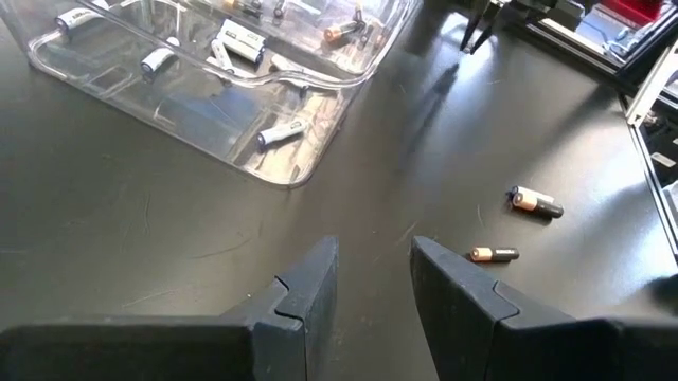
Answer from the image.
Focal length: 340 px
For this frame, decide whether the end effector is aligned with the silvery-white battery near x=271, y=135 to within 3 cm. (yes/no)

No.

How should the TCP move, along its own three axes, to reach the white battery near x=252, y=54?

9.3 cm left; 6.9 cm up; 24.3 cm forward.

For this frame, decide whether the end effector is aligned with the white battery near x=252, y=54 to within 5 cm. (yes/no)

No.

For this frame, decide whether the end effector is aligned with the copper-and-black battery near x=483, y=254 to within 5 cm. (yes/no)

No.

